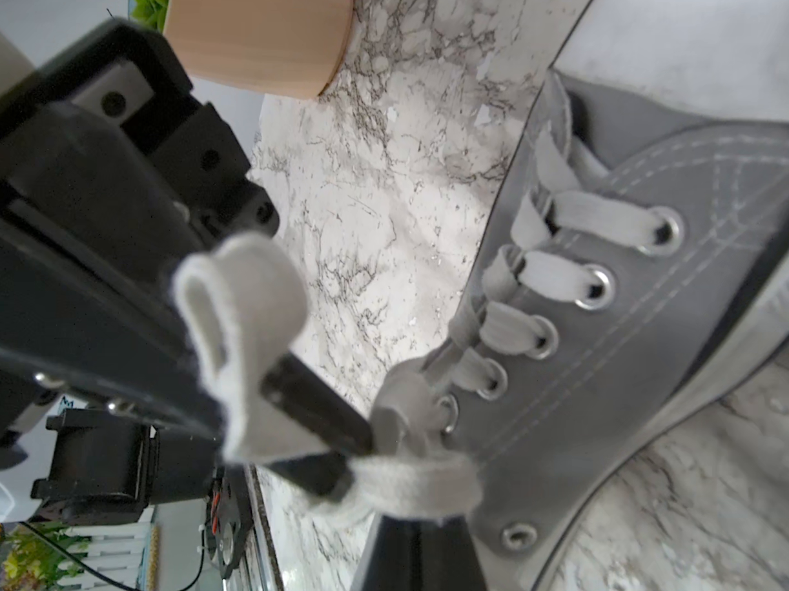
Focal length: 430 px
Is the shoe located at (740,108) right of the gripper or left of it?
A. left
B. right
B
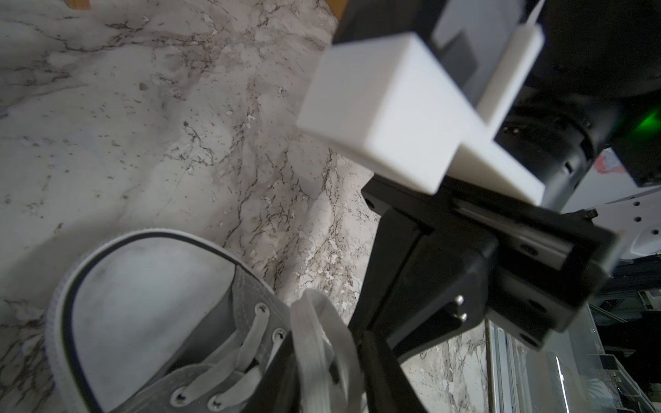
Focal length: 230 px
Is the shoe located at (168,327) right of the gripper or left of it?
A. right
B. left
B
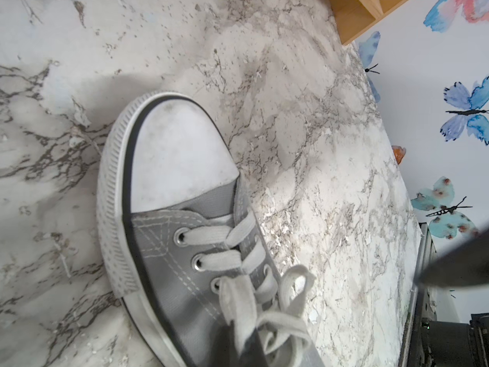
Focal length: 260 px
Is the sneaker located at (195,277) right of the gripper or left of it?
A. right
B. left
B
